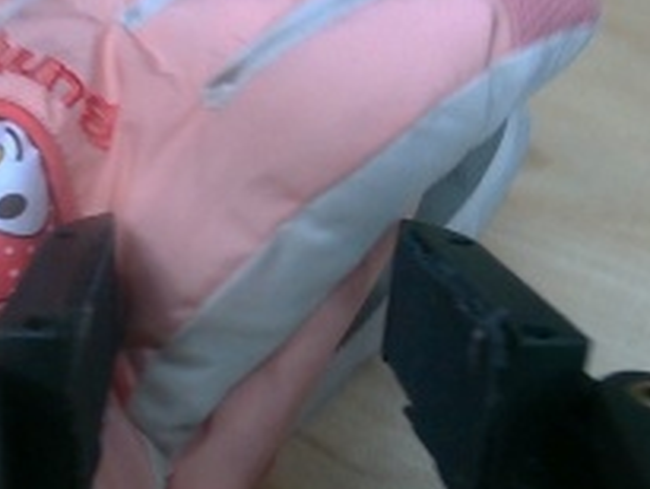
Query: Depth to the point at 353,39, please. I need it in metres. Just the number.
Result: 0.085
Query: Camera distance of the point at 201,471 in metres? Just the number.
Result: 0.095
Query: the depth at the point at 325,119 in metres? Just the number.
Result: 0.083
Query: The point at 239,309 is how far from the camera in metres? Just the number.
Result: 0.085
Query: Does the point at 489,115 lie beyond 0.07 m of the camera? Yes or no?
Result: yes
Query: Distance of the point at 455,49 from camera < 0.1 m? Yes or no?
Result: yes
